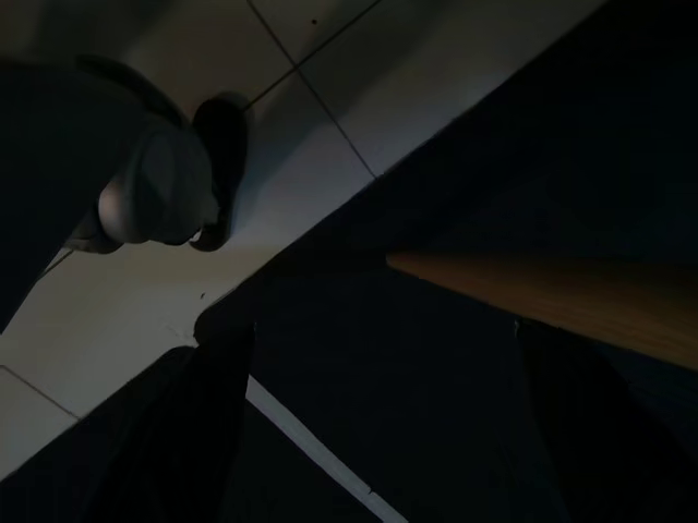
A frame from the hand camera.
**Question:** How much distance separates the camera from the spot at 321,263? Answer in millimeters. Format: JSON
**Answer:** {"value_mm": 642}

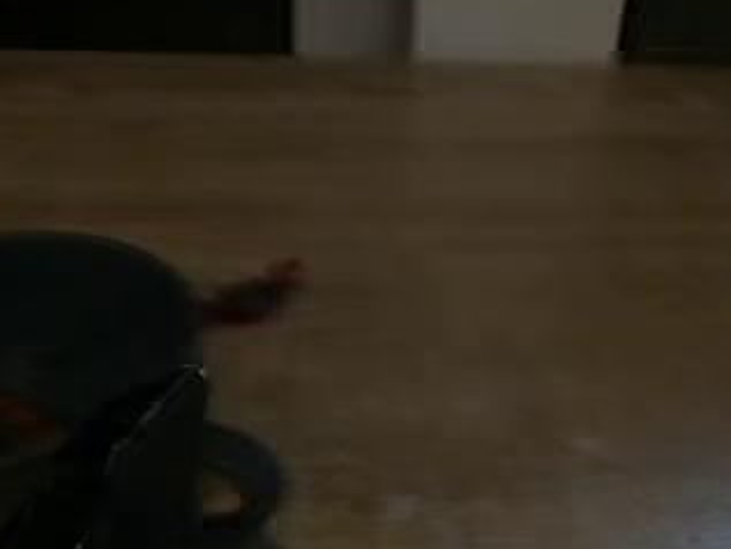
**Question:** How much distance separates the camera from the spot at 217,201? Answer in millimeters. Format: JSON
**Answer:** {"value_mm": 455}

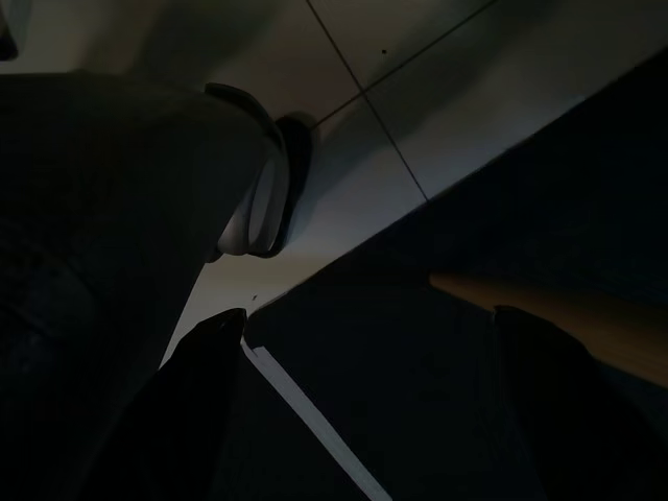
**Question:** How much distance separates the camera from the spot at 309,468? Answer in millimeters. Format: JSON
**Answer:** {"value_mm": 739}

